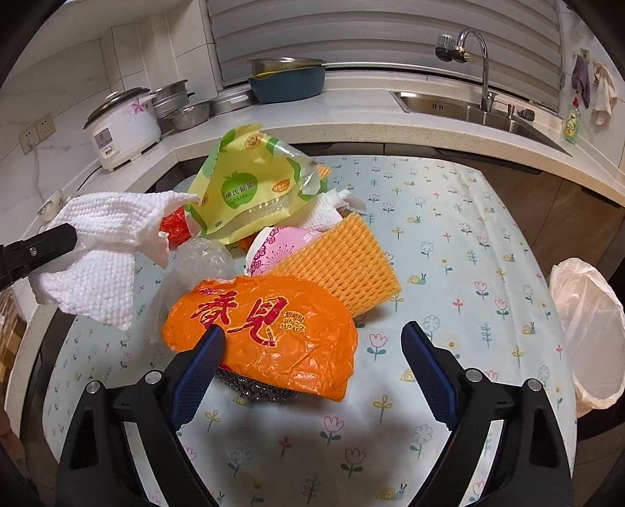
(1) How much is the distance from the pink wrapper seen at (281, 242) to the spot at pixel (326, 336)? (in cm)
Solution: Roughly 12.6 cm.
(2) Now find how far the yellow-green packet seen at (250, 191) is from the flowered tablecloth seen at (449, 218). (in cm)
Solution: Roughly 25.3 cm.
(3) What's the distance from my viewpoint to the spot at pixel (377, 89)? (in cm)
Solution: Roughly 74.7 cm.
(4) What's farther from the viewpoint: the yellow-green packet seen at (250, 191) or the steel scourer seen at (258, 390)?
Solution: The yellow-green packet.
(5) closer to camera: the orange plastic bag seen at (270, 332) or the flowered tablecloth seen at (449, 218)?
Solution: The orange plastic bag.
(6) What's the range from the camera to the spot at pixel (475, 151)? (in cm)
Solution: Roughly 37.8 cm.
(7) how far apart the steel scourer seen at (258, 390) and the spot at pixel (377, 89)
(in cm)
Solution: Roughly 101.1 cm.
